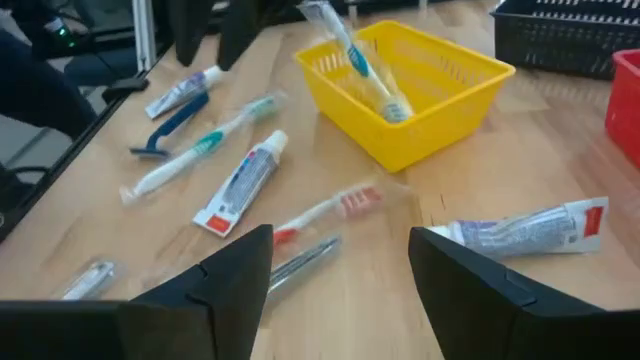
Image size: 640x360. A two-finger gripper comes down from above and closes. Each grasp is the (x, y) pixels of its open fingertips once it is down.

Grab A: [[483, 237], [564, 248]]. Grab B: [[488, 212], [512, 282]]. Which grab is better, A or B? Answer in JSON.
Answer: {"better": "B", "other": "too_narrow"}

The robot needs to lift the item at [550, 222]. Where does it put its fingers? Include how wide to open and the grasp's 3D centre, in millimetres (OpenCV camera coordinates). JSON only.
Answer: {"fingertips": [[510, 214], [536, 275]], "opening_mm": 42, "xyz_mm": [120, 36, 189]}

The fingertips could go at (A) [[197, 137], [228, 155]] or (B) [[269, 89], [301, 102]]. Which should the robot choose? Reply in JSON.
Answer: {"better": "A", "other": "misses"}

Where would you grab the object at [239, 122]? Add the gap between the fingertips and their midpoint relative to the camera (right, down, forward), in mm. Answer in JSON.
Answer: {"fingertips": [[202, 132], [237, 150]], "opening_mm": 58, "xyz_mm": [-96, -40, 319]}

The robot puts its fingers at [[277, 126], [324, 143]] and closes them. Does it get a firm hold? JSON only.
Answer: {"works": false, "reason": "misses"}

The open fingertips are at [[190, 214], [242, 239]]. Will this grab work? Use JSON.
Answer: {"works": false, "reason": "misses"}

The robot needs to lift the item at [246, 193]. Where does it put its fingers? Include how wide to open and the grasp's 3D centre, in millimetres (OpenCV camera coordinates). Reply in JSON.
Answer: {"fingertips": [[228, 165], [287, 182]], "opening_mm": 64, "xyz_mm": [-51, -7, 273]}

